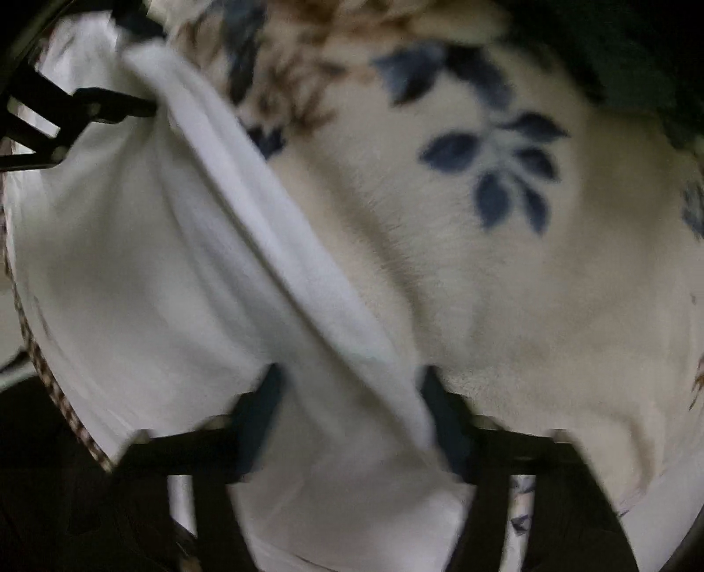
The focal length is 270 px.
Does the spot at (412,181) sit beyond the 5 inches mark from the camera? Nope.
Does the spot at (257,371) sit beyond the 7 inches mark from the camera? Nope.
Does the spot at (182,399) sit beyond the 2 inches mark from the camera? Yep.
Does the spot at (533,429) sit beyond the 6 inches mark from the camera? Nope.
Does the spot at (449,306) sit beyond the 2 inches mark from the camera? Yep.
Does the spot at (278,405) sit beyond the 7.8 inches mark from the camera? Nope.
